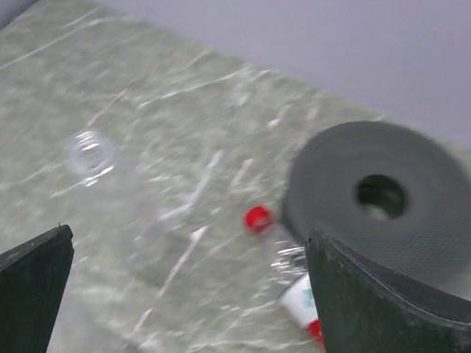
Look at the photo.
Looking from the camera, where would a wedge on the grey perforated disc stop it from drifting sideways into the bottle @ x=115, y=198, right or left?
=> left
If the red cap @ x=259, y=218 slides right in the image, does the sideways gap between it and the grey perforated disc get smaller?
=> yes
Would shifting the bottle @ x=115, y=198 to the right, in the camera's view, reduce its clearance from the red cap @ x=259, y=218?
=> yes
